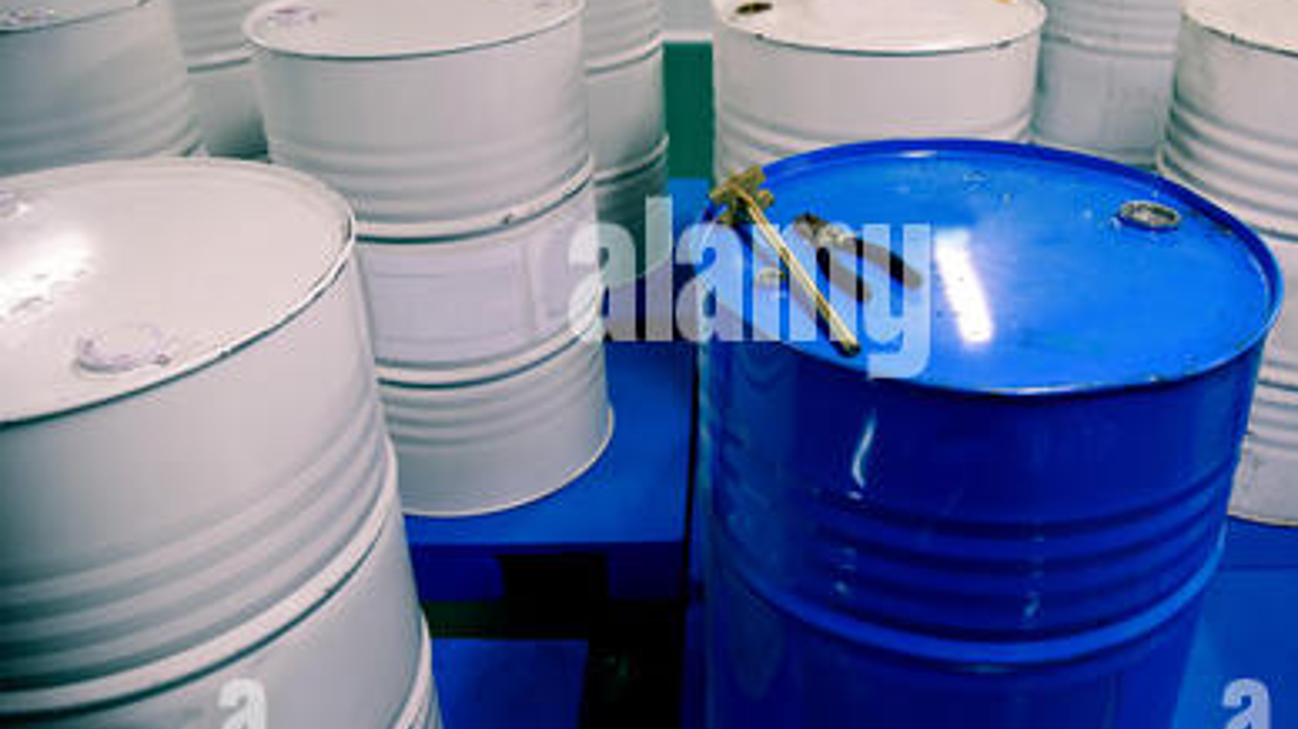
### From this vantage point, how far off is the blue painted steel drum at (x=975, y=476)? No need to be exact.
153 centimeters

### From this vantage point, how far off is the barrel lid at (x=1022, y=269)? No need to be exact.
174 centimeters

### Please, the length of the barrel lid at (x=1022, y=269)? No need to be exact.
64 centimeters

